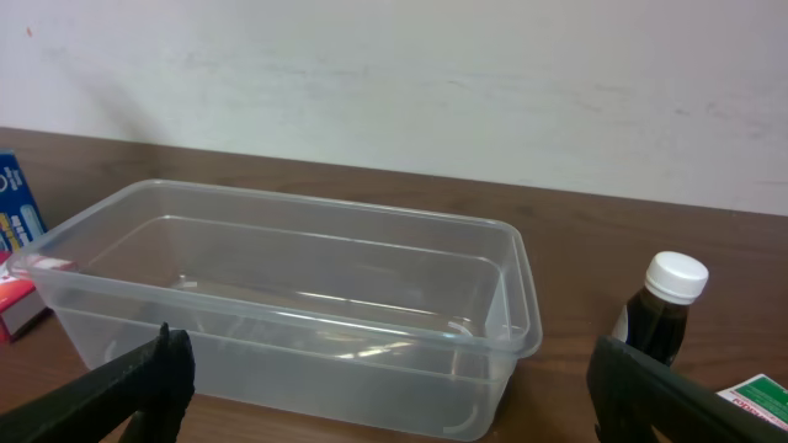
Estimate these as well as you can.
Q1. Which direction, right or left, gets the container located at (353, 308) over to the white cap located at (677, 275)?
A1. right

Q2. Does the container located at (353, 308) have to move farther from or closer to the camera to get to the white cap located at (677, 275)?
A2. closer

